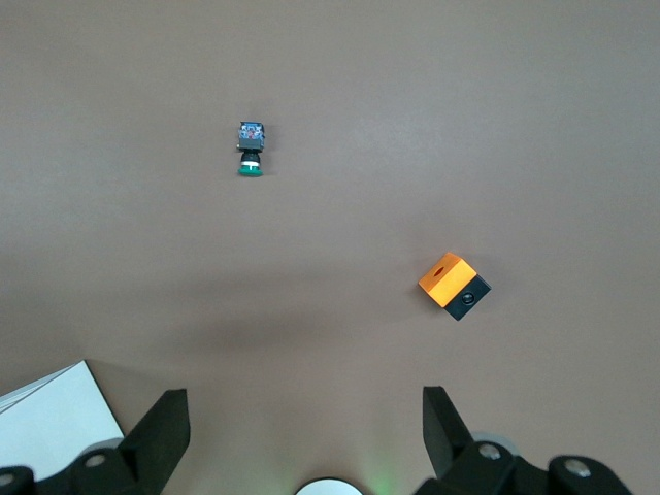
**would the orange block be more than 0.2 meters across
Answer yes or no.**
no

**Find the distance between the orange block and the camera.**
approx. 0.585 meters

